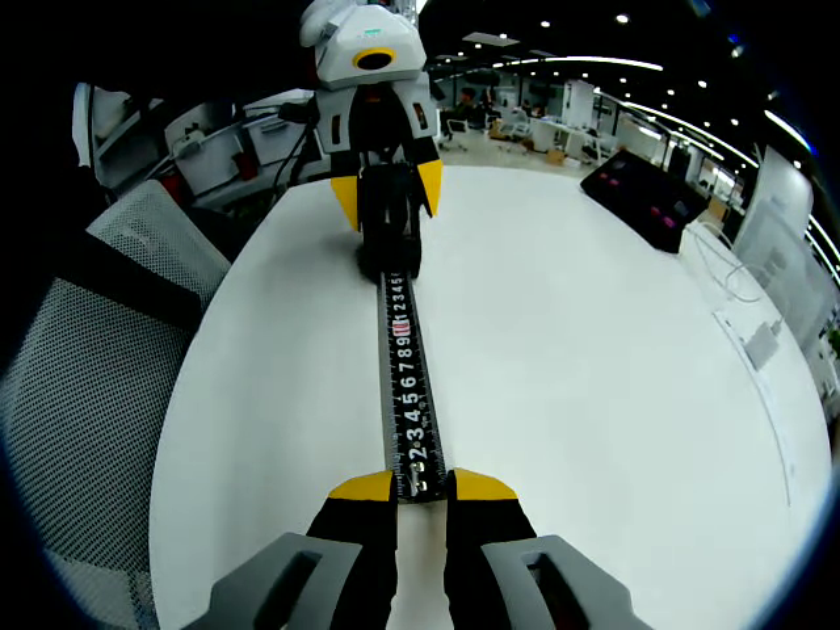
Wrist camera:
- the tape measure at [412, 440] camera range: 12.8 centimeters.
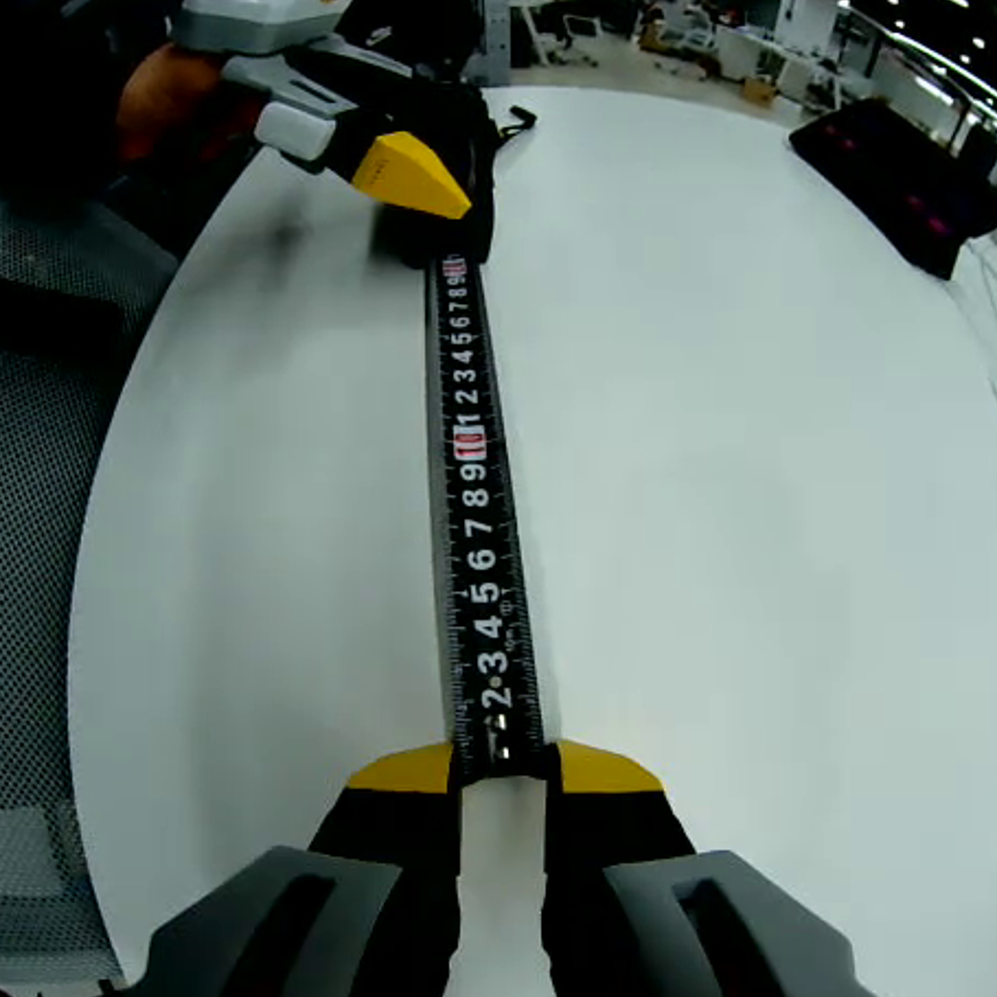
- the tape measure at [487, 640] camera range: 11.7 centimeters.
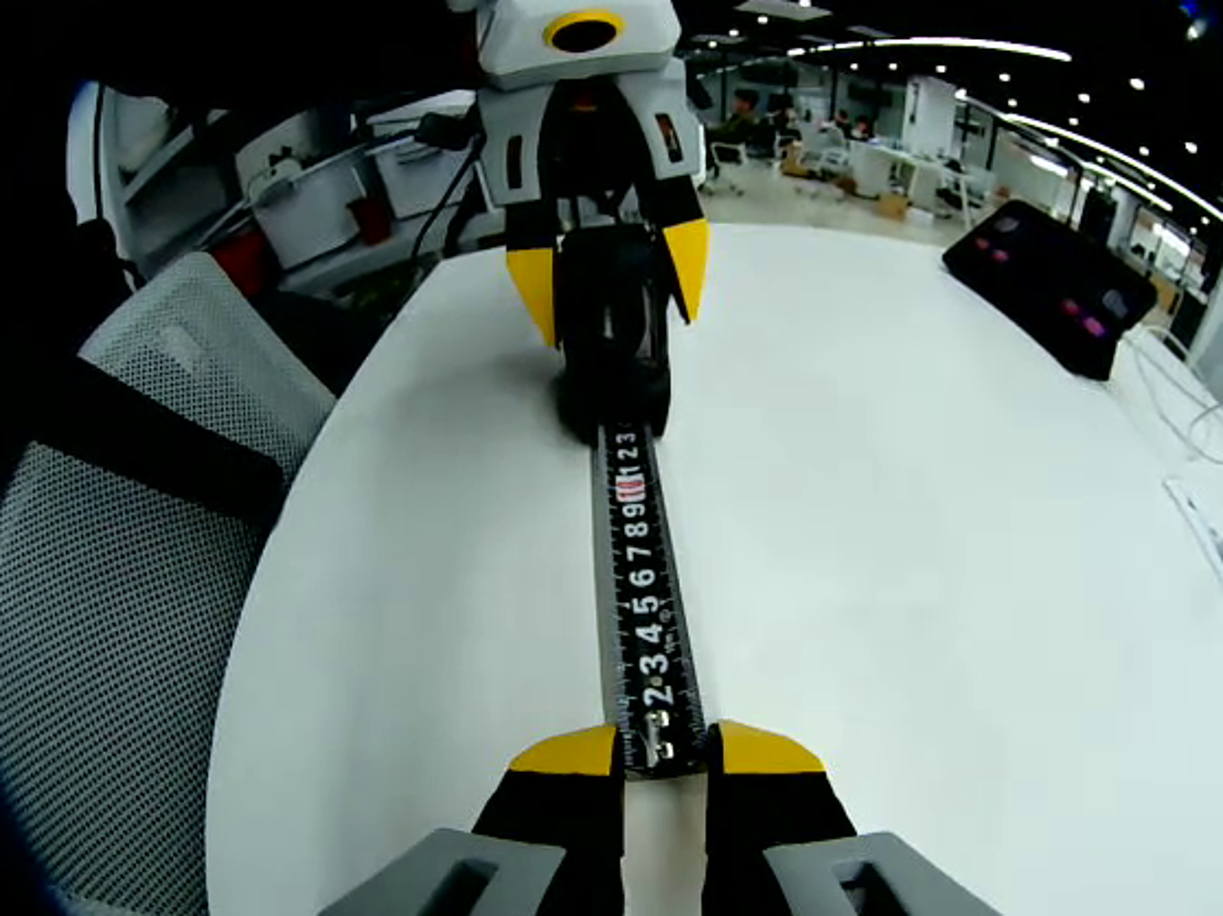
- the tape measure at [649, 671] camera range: 12.8 centimeters.
